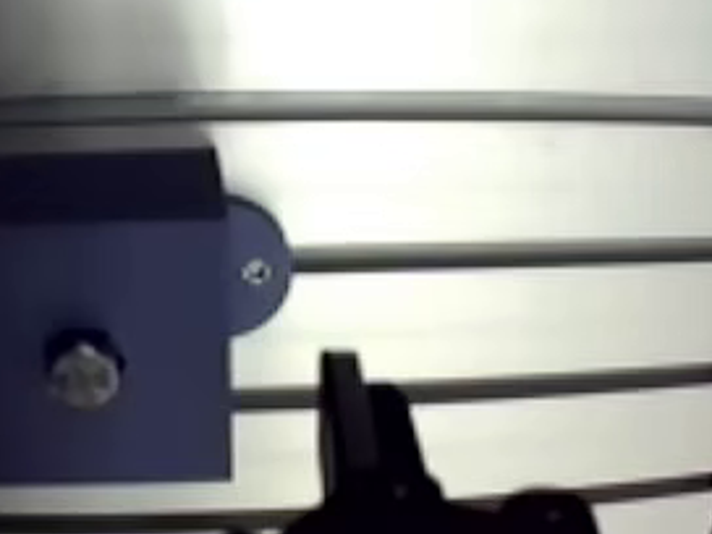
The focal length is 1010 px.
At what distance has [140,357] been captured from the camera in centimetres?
24.8

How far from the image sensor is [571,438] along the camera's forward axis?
0.36 m

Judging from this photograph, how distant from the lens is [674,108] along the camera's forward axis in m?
0.33

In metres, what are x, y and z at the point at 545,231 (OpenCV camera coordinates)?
(0.063, -0.012, 0.332)

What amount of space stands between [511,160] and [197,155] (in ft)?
0.33

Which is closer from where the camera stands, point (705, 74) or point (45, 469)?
point (45, 469)

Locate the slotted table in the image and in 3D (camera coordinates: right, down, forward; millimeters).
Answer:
(509, 32), at (49, -73, 306)

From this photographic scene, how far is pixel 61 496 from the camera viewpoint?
0.34 meters

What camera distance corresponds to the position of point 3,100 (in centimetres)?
29.2

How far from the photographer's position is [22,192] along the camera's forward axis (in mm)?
257

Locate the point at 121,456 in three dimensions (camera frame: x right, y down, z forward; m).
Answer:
(-0.061, 0.050, 0.256)

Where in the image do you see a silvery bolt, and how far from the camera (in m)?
(82,365), 0.237 m

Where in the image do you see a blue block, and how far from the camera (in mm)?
(142,304), 243 mm

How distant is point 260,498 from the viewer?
1.155 ft

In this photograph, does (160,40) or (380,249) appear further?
(380,249)

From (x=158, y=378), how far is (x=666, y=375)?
0.21 metres

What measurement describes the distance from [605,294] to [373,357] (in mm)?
85

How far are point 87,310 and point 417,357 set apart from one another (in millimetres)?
134

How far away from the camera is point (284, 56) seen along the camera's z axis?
0.30m

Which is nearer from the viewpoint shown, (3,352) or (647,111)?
(3,352)
